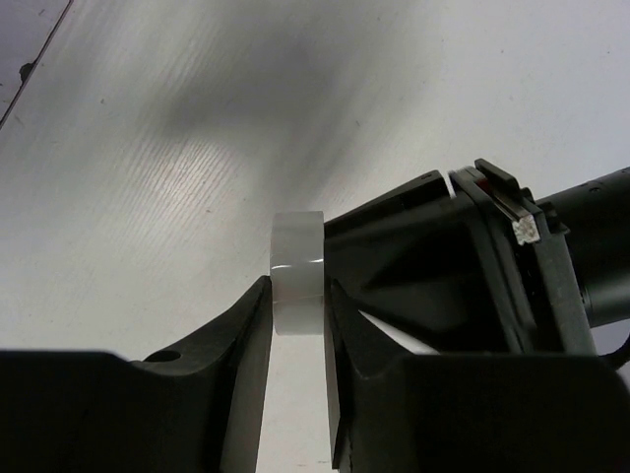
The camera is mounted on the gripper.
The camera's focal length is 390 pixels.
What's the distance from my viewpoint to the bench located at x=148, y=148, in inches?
10.3 in
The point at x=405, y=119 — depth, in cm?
34.9 cm
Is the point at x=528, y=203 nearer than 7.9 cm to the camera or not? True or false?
false
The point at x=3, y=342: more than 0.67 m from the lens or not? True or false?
false
